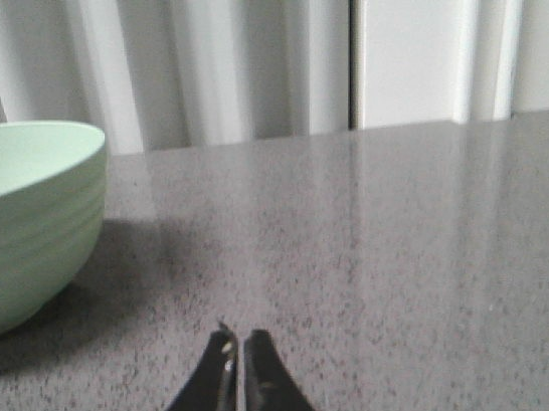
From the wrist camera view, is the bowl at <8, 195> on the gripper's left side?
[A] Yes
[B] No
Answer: [A] Yes
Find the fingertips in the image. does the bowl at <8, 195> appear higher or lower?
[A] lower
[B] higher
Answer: [B] higher
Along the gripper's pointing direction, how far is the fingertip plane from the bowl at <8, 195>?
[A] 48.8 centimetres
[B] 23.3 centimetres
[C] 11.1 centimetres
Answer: [C] 11.1 centimetres
